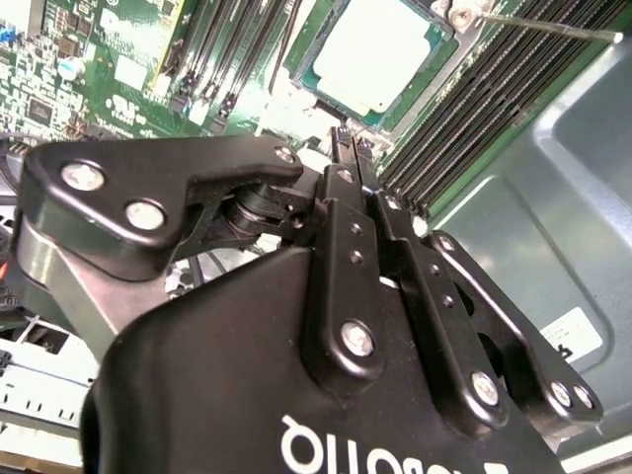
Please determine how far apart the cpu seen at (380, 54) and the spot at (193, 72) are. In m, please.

0.088 m.

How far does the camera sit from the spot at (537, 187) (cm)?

18.3 cm.

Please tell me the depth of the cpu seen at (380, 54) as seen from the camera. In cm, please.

17.6 cm.

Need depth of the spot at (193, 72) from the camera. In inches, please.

7.3 in.

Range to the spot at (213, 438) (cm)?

5.1 cm.

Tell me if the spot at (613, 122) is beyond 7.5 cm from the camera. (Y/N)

Y.

